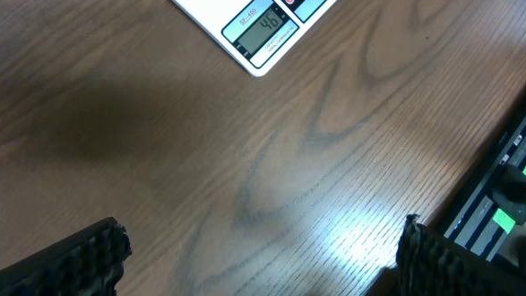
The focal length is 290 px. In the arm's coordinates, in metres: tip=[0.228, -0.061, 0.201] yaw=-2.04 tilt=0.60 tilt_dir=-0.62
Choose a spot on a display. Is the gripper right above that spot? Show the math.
Display: at (268, 23)
Where the gripper would land: (243, 194)
Offset right in the image ≈ 0.022 m
Offset up in the image ≈ 0.178 m
Image right, in the arm's axes = (cos(yaw), sin(yaw)) = (cos(-2.04), sin(-2.04)) = (-0.452, -0.892)
Image up, in the arm's axes = (-sin(yaw), cos(yaw)) = (0.892, -0.452)
Move = offset right × image right + offset up × image up = 0.022 × (-0.452, -0.892) + 0.178 × (0.892, -0.452) = (0.149, -0.100) m
Goal = tip + move = (0.228, -0.061) + (0.149, -0.100) = (0.377, -0.161) m
Length of the move = √(0.149² + (-0.100)²) = 0.179 m
Lined up (within 0.02 m)? 0.179 ≥ 0.02, so no
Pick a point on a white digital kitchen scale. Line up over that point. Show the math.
White digital kitchen scale: at (256, 9)
Where the gripper would land: (243, 194)
Offset right in the image ≈ 0.009 m
Offset up in the image ≈ 0.193 m
Image right, in the arm's axes = (cos(yaw), sin(yaw)) = (cos(-2.04), sin(-2.04)) = (-0.452, -0.892)
Image up, in the arm's axes = (-sin(yaw), cos(yaw)) = (0.892, -0.452)
Move = offset right × image right + offset up × image up = 0.009 × (-0.452, -0.892) + 0.193 × (0.892, -0.452) = (0.168, -0.095) m
Goal = tip + move = (0.228, -0.061) + (0.168, -0.095) = (0.396, -0.156) m
Length of the move = √(0.168² + (-0.095)²) = 0.193 m
Lined up to begin with (within 0.02 m)? 0.193 ≥ 0.02, so no
